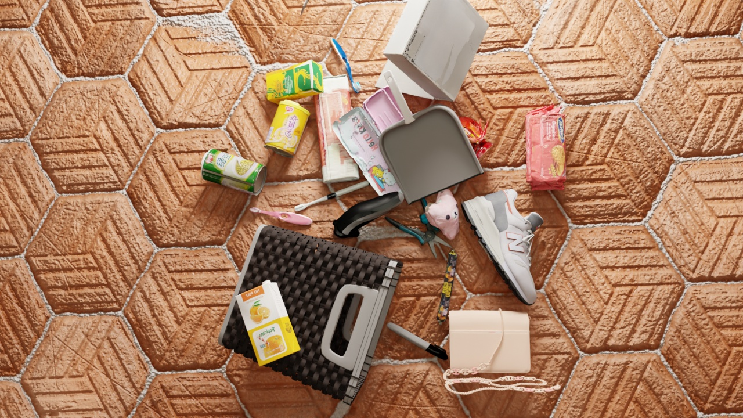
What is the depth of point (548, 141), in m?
1.030
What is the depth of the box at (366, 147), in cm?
108.9
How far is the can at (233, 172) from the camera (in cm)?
110.1
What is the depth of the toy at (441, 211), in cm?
107.3
